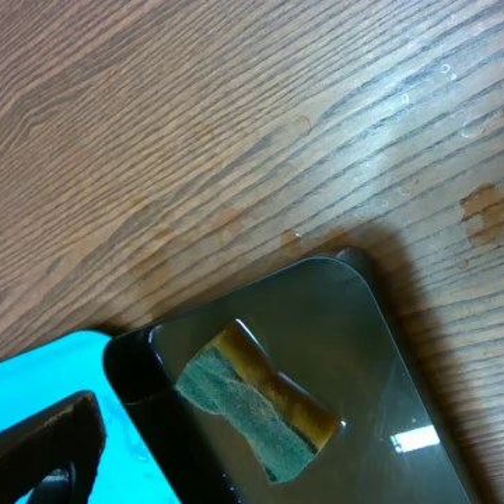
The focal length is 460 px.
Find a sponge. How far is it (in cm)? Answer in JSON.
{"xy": [230, 382], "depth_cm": 26.5}
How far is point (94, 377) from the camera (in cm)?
34.7
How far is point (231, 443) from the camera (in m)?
0.32
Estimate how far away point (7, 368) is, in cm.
37.0
